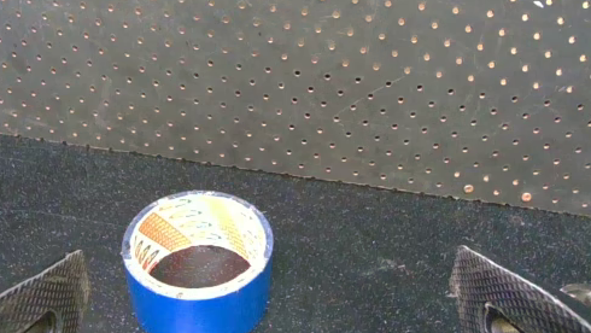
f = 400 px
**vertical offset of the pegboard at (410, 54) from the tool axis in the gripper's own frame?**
The gripper should go 22 mm down.

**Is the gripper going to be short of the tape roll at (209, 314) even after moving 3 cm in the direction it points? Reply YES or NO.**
YES.

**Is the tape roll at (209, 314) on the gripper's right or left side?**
For the tape roll at (209, 314), it's left.

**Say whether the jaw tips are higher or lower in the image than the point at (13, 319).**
In the image, the jaw tips appear higher than the point at (13, 319).

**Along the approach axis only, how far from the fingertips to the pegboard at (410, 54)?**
240 mm.

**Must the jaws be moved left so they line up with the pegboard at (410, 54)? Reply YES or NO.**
NO.

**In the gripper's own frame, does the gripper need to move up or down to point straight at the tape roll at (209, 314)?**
Shift down.

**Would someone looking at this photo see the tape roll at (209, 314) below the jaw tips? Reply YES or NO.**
YES.

